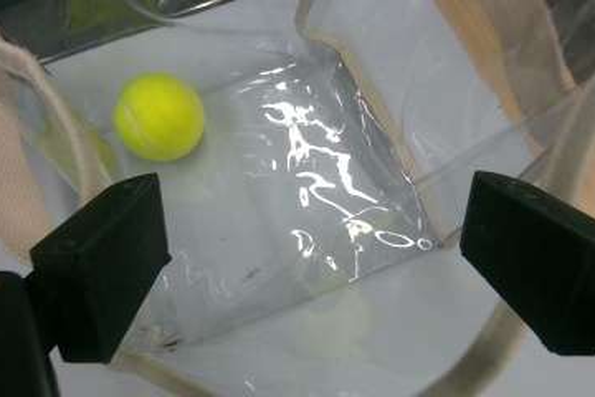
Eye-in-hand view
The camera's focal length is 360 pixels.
the ball measured width: 64 millimetres.
real distance the bag near (328,248) to the ball near (159,116): 161 millimetres.
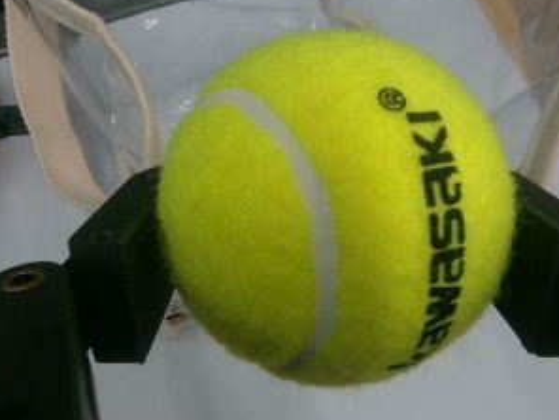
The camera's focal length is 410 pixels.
the tennis ball measured width: 63 millimetres.
